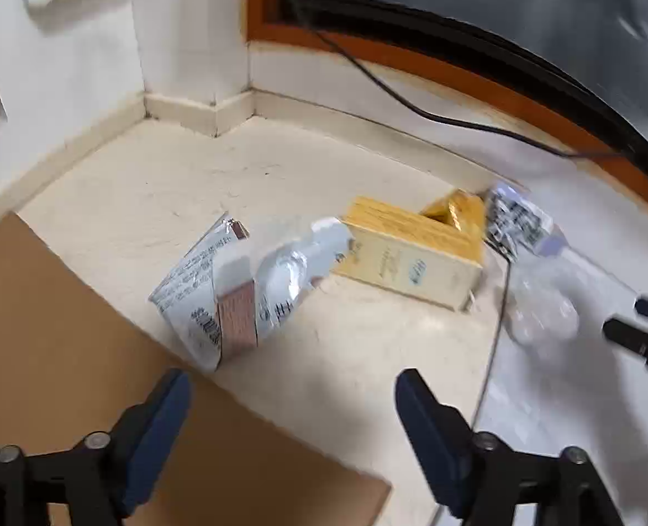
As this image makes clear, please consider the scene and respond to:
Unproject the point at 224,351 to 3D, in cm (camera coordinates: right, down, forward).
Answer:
(-6.4, 5.6, 20.7)

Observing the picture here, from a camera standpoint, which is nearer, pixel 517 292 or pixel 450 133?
pixel 517 292

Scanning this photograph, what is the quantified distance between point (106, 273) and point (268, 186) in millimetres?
192

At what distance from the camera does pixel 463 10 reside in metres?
0.212

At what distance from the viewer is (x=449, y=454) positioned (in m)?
0.070

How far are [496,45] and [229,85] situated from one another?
348 mm

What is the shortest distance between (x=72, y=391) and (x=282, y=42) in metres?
0.455

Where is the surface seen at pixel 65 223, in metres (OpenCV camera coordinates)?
(-0.291, -0.050, 0.303)

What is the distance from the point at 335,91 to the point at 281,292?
0.307 meters

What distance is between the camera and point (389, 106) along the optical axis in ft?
1.258

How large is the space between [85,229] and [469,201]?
0.399m

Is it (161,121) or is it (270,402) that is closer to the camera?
(270,402)

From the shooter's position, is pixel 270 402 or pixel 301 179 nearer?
pixel 270 402

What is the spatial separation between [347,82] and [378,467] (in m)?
0.411

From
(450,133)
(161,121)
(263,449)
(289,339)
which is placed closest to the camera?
(263,449)

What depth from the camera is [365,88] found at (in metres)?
0.381

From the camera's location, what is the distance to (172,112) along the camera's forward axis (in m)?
0.445

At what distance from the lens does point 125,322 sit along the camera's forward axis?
0.769ft

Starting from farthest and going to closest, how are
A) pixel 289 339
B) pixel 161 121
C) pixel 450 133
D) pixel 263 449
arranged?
pixel 161 121
pixel 450 133
pixel 289 339
pixel 263 449

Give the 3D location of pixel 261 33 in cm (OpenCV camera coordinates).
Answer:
(-7.9, -31.4, 38.2)

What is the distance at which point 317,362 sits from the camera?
0.781ft

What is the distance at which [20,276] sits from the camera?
24.2 centimetres

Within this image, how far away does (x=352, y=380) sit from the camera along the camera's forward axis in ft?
0.763
